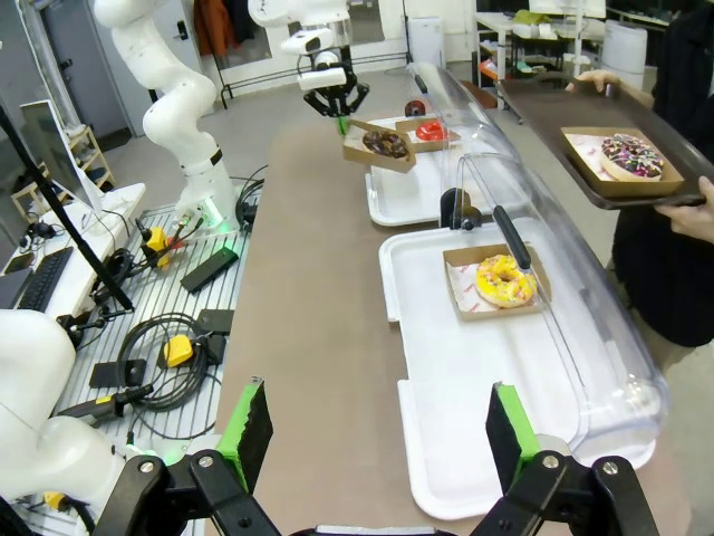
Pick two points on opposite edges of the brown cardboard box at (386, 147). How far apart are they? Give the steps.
Physical span ≈ 13.8 cm
Edge pixels: (344, 137), (414, 155)
Span in the image = √((414 − 344)² + (155 − 137)²) = 72 px
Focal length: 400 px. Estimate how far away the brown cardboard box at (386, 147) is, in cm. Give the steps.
Distance = focal length × physical span ÷ span in the image = 400 × 13.8 ÷ 72 = 76.7 cm
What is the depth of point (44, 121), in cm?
81.6
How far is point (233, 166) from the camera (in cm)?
283.6
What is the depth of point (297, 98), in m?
3.682
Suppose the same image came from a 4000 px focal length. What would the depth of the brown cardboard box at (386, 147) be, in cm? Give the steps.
Distance = focal length × physical span ÷ span in the image = 4000 × 13.8 ÷ 72 = 766.7 cm
